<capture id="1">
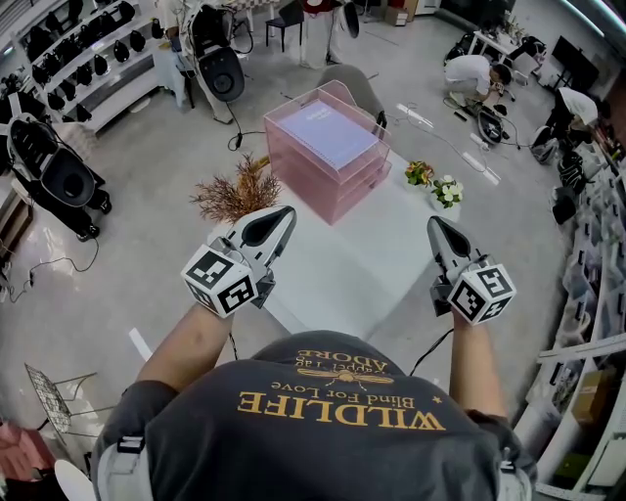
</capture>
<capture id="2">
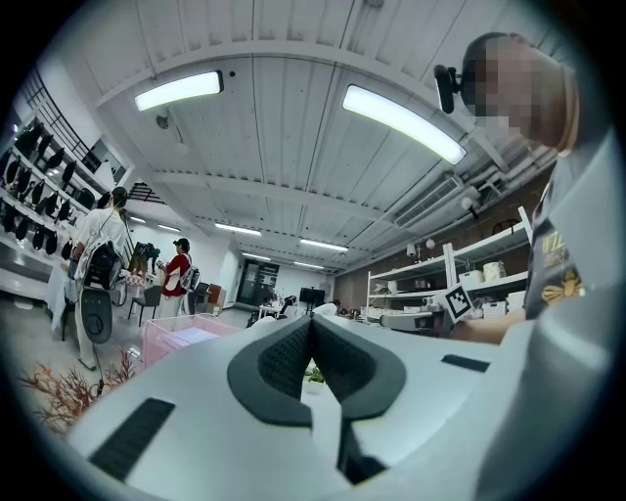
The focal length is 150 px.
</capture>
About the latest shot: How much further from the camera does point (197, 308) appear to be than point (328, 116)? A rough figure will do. 2.6 meters
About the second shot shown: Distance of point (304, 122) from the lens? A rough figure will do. 1.3 meters
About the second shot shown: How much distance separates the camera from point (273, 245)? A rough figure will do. 4.9 meters
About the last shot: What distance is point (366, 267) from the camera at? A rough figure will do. 4.5 meters
